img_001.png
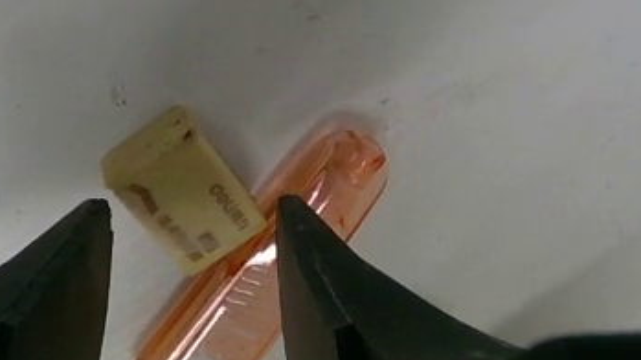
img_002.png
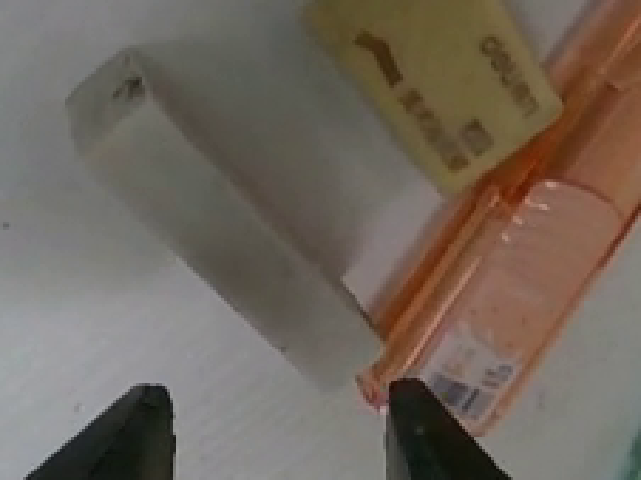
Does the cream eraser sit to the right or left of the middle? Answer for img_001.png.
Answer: left
